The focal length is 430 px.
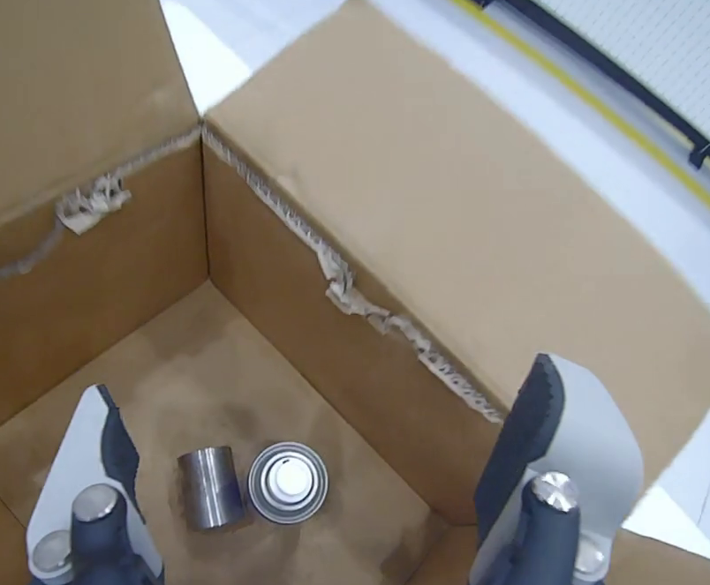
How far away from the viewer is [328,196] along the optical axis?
0.752 feet

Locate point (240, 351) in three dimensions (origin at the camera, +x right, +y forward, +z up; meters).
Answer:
(-0.097, 0.353, -0.053)

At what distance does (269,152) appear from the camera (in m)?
0.233

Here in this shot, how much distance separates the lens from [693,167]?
1858mm

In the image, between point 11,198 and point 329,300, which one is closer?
point 11,198

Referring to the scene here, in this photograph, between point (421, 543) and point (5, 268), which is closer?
point (5, 268)

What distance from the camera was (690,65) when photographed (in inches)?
66.31

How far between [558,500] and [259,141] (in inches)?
8.48

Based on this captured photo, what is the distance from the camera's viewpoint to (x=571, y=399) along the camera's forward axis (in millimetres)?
87

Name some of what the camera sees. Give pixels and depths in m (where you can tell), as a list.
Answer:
- small metal cylinder (211, 489): 0.264 m
- upright spray can (286, 482)

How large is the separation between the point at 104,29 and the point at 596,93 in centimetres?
216.5

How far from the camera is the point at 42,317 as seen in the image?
24.2cm

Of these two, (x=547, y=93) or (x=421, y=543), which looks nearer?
(x=421, y=543)

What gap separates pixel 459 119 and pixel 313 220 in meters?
0.108

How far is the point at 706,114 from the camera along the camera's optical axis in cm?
174.2

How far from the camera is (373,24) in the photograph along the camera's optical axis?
0.274m

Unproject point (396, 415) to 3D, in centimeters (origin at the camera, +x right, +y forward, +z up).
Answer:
(2.7, 28.7, -8.6)

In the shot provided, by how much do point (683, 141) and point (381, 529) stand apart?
2286 millimetres
